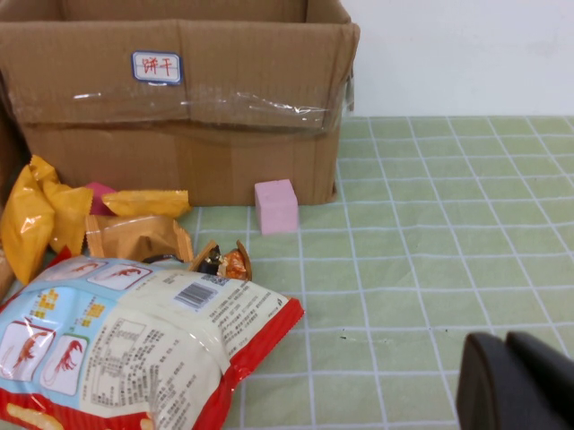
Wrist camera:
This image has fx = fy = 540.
Would you say point (x=121, y=100) is behind point (x=255, y=327), depth-wise, from the camera's view?
1) No
2) Yes
-> 2
Would you say point (x=65, y=101) is behind point (x=525, y=29), depth-wise, from the camera's view?
1) No
2) Yes
-> 1
Would you say point (x=255, y=140) is behind point (x=503, y=171), depth-wise, from the camera's view?
1) No
2) Yes
-> 1
Let me check the distance from point (x=255, y=140) to point (x=255, y=327).
1) 10 cm
2) 19 cm
-> 2
Report the depth value at point (x=435, y=202).
1) 35 cm
2) 21 cm
3) 56 cm
-> 3
So how far is point (x=435, y=202) from point (x=65, y=101)?
1) 36 cm
2) 67 cm
-> 1
Point (x=503, y=171) and point (x=121, y=100): distance?
1) 41 cm
2) 68 cm
-> 1
